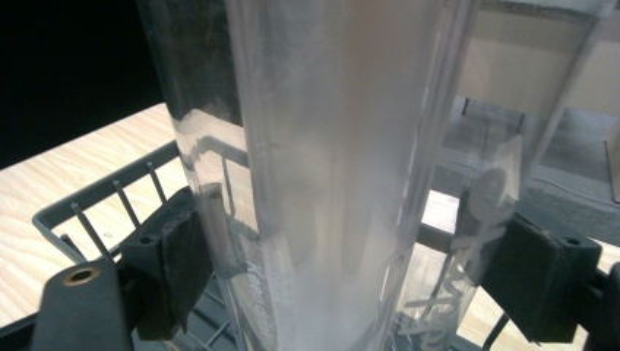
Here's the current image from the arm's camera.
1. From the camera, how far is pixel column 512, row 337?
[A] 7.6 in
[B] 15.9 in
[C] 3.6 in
[A]
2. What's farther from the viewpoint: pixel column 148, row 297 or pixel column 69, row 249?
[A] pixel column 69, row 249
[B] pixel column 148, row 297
[A]
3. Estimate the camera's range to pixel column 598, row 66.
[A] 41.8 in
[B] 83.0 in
[A]
